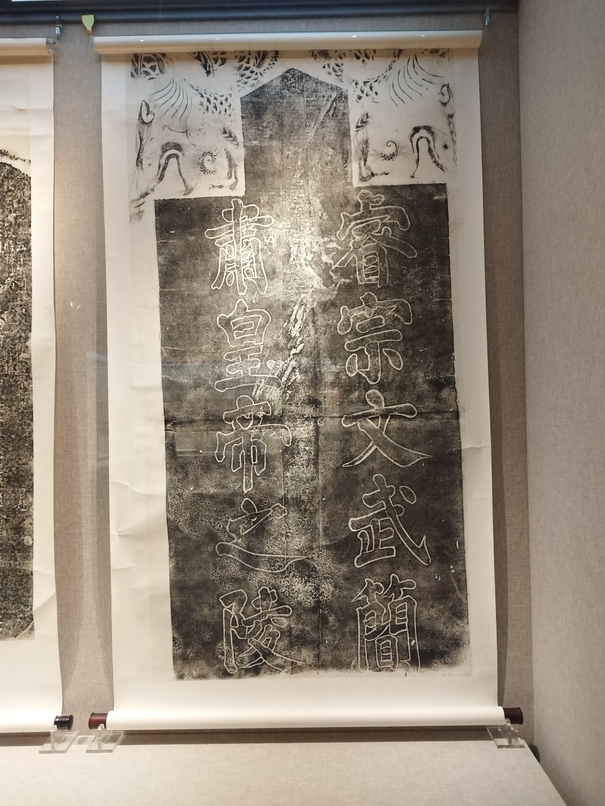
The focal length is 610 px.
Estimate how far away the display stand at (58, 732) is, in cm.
173.6
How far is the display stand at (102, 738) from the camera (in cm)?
173.4
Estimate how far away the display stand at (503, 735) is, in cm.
172.0
